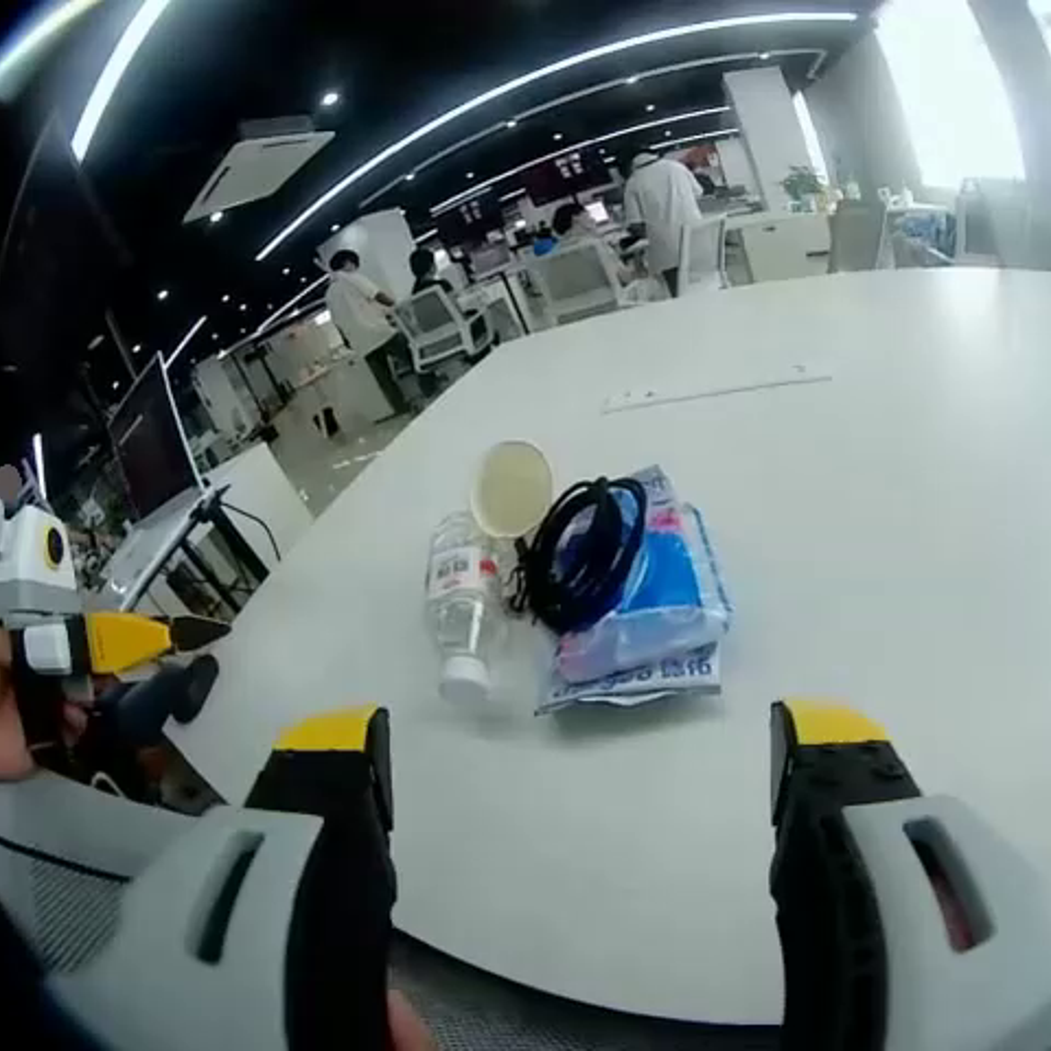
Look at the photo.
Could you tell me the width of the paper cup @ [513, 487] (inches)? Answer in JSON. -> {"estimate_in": 2.5}
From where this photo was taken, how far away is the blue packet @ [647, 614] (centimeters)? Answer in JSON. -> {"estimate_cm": 24.1}
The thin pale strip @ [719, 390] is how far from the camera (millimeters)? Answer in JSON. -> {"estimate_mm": 523}
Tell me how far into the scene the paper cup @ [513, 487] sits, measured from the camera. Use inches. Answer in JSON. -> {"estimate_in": 13.9}
